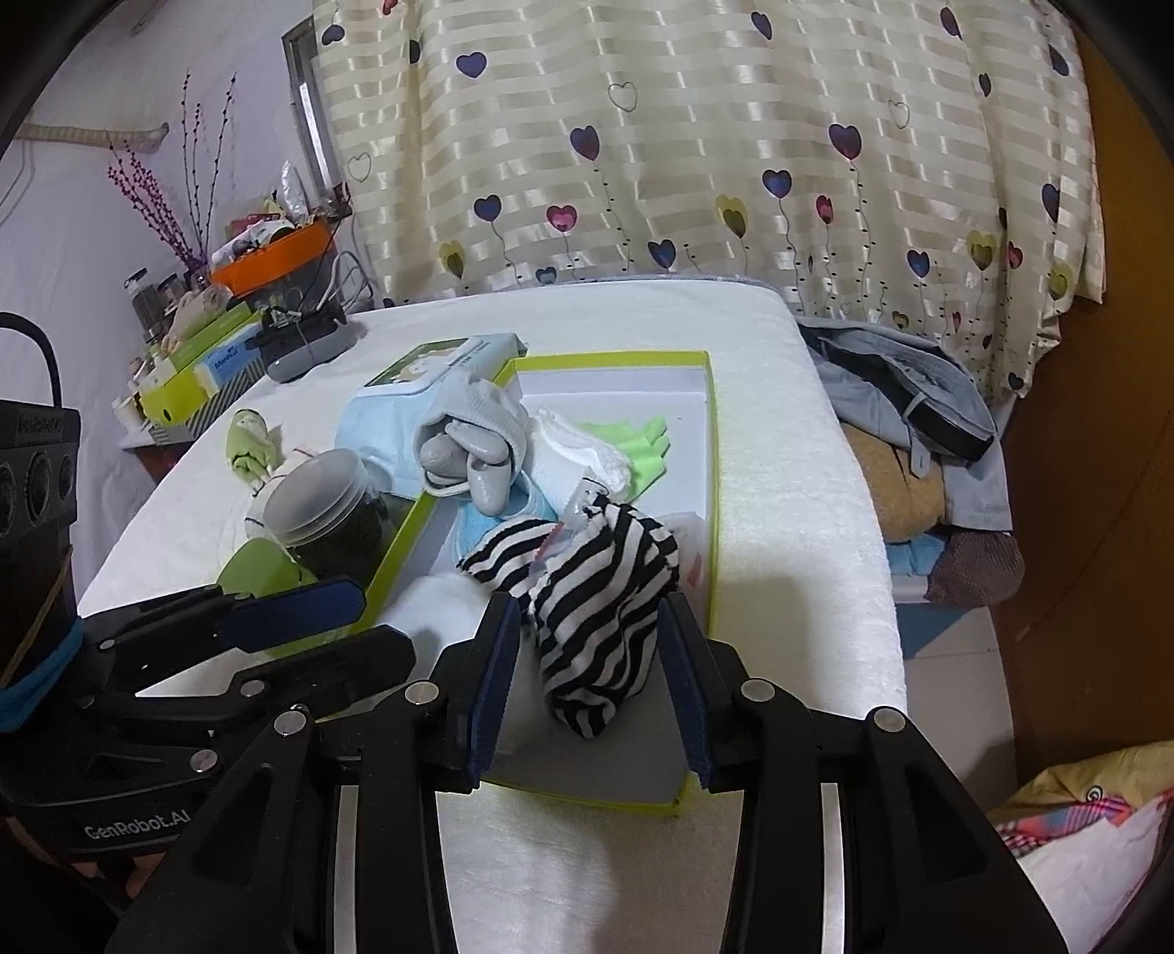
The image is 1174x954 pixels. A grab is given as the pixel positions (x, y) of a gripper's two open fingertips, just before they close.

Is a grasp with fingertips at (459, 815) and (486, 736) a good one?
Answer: No

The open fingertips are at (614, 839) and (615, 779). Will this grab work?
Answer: Yes

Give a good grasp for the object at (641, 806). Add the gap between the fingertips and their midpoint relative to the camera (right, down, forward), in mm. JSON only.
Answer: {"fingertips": [[601, 864], [603, 749]], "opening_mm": 46, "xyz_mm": [7, 113, 134]}

